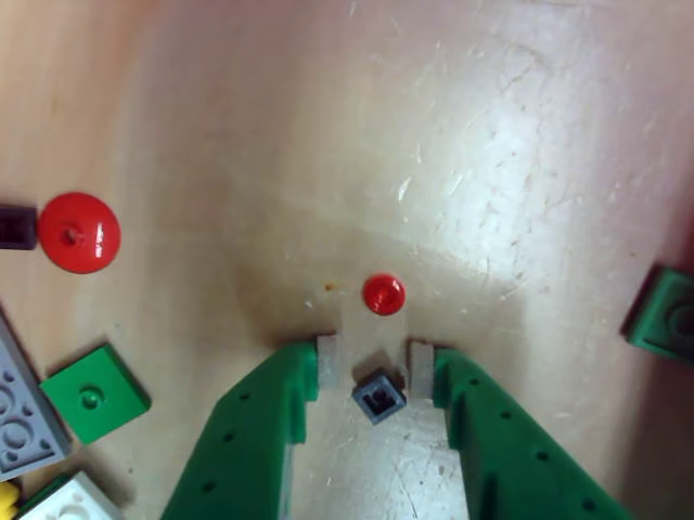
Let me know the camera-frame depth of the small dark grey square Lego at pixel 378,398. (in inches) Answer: 2.3
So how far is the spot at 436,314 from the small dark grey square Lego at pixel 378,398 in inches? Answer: 0.6
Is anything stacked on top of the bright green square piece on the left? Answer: No, the top of the bright green square piece is bare.
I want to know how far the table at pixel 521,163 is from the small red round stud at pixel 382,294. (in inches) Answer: 1.0
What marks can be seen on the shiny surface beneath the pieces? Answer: The surface has light scratches and scuff marks on it.
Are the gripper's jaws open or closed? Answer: The gripper is open, with a gap between its two green fingers.
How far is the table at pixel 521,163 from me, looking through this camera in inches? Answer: 2.0
